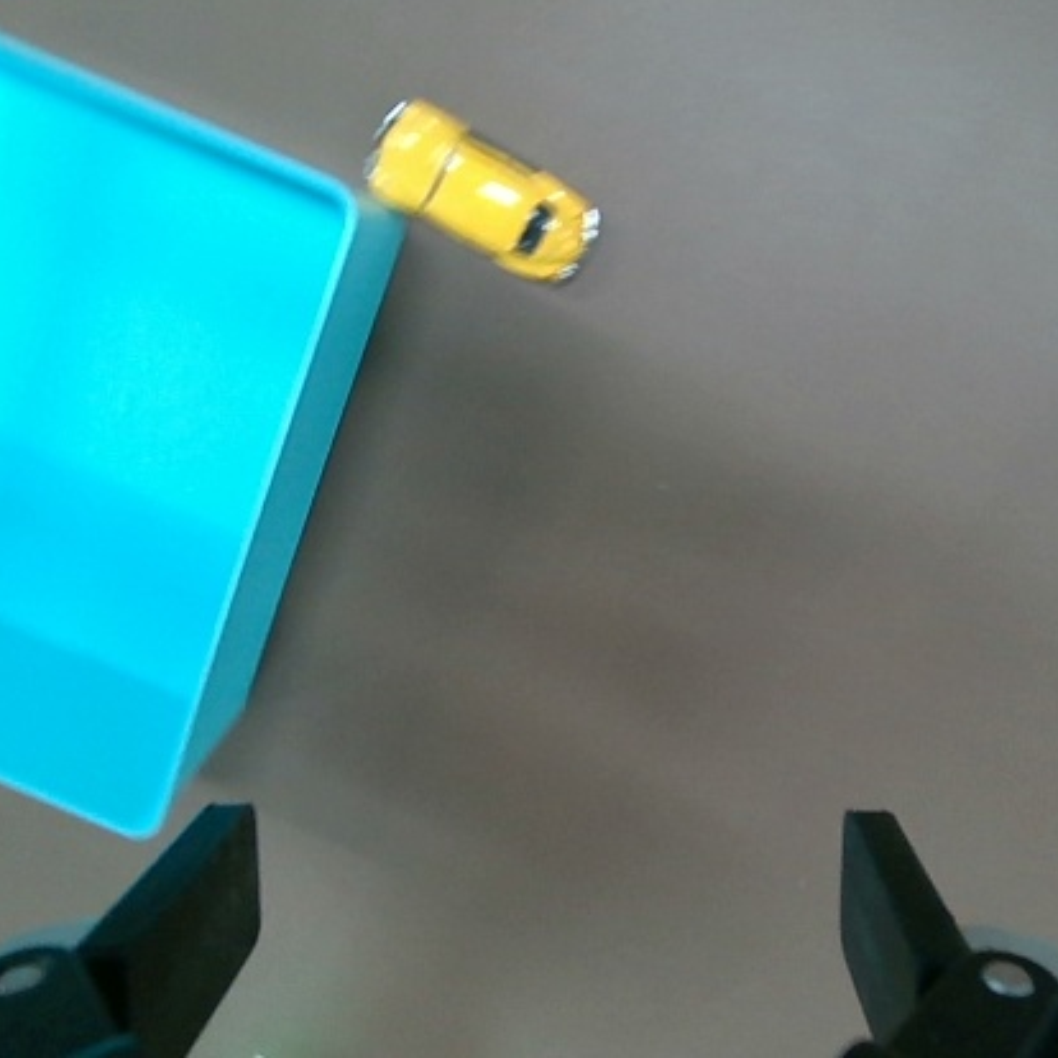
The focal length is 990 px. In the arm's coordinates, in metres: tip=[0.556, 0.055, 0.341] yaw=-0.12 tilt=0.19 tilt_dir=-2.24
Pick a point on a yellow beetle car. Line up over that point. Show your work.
Yellow beetle car: at (435, 169)
Going straight down, the gripper lands at: (663, 408)
Error right in the picture ≈ -0.102 m
Error up in the picture ≈ 0.118 m
Picture right, in the arm's axes = (cos(yaw), sin(yaw)) = (cos(-0.12), sin(-0.12)) = (0.993, -0.120)
Picture up, in the arm's axes = (-sin(yaw), cos(yaw)) = (0.120, 0.993)
Move = error right · picture right + error up · picture up = -0.102 · (0.993, -0.120) + 0.118 · (0.120, 0.993) = (-0.087, 0.129) m
Target = tip + move = (0.556, 0.055) + (-0.087, 0.129) = (0.469, 0.184) m
Length of the move = √((-0.087)² + 0.129²) = 0.156 m
Already lined up (within 0.02 m)? 0.156 ≥ 0.02, so no
